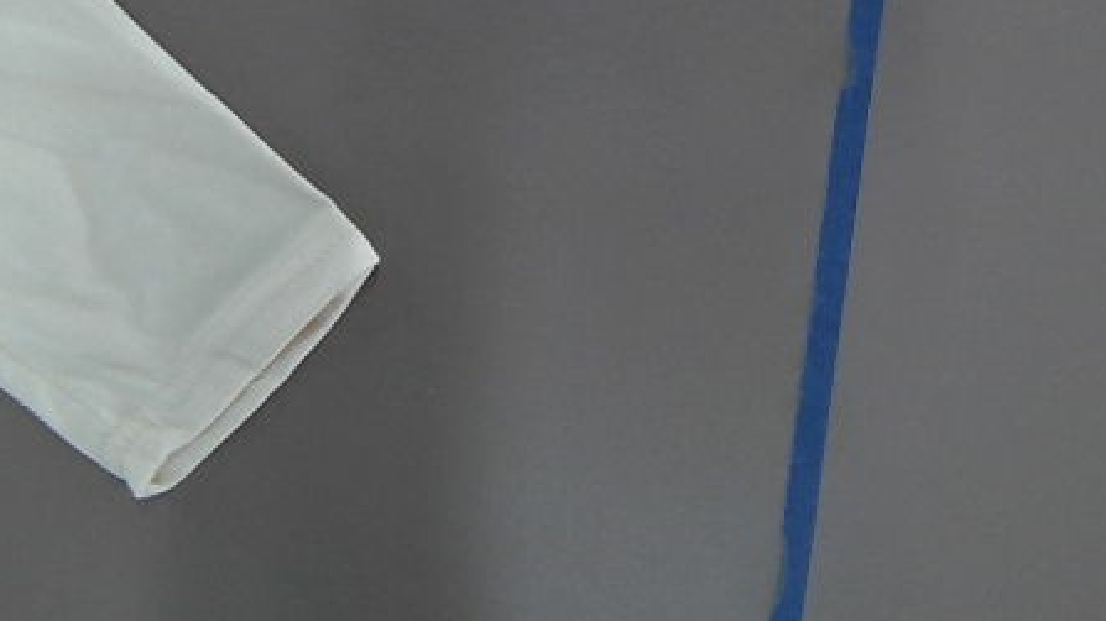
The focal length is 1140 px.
<question>Grasp planning: width of the cuff at pixel (218, 364)?</question>
<answer>2.7 cm</answer>
<question>Please estimate the real-world length of the cuff at pixel (218, 364), taking its longest visible dimension.</question>
<answer>9.8 cm</answer>
